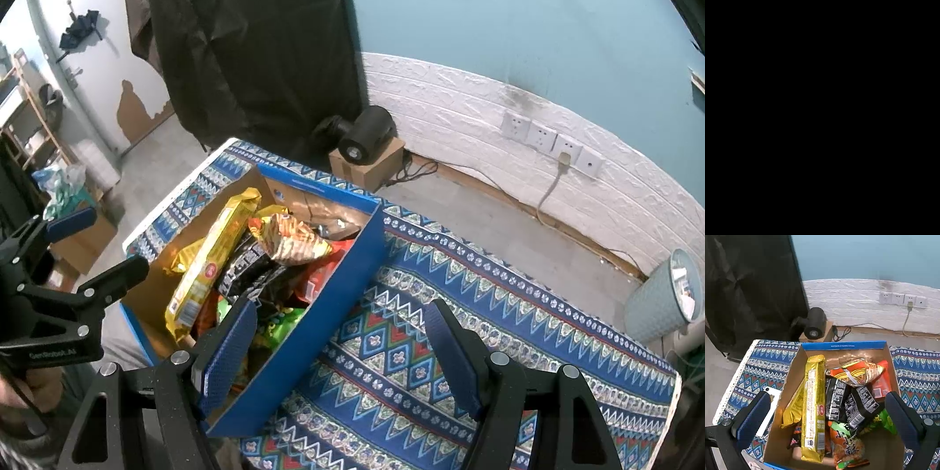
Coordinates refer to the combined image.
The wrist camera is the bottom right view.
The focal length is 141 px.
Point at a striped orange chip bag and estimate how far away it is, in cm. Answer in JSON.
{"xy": [858, 372], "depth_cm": 24.6}
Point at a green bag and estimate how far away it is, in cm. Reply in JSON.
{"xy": [885, 423], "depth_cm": 22.4}
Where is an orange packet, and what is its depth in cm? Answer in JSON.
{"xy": [846, 449], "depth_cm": 21.4}
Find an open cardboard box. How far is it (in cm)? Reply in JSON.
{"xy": [844, 346], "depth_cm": 35.1}
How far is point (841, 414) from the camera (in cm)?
25.0
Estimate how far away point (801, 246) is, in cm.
66.0
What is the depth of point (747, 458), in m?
0.25
